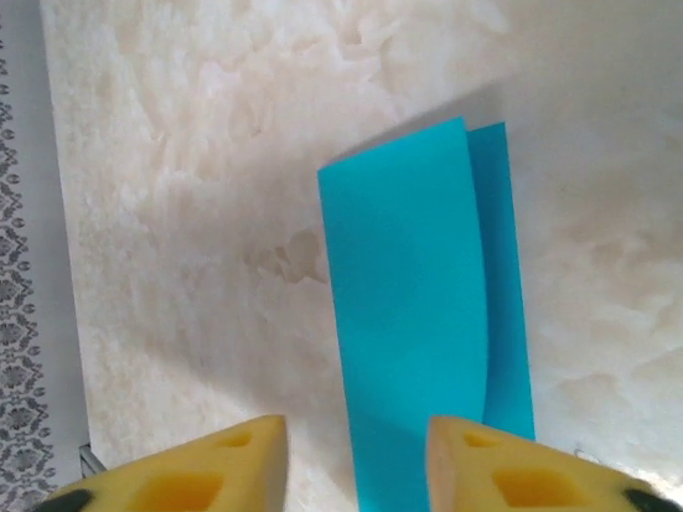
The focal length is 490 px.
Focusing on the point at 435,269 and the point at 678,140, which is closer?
the point at 678,140

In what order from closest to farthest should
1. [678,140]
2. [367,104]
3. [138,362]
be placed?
1. [678,140]
2. [367,104]
3. [138,362]

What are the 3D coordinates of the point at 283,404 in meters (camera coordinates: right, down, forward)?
(-0.034, 0.086, 0.284)

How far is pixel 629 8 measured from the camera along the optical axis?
12.9cm

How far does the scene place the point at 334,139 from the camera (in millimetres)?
226

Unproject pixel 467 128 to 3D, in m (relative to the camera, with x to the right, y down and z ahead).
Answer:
(0.045, -0.045, 0.171)

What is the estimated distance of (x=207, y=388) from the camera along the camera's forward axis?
1.187 ft

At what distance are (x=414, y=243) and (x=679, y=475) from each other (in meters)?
0.109

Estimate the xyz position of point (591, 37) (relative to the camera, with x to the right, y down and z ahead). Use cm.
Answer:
(7.2, -6.3, 13.7)

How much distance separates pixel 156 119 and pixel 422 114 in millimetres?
264

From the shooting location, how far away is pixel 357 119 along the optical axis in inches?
8.36

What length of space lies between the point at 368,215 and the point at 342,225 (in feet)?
0.062

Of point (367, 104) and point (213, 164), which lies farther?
point (213, 164)

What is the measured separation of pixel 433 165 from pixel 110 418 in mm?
551

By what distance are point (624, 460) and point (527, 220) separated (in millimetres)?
78

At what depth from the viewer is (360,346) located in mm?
222

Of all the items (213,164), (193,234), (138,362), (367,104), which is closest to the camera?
(367,104)

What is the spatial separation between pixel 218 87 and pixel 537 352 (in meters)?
0.241

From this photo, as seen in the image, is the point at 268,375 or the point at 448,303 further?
the point at 268,375

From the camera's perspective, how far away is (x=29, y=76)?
679 millimetres

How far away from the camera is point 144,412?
47.9 centimetres

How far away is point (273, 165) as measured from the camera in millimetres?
265

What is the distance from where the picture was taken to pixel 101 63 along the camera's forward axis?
0.466m
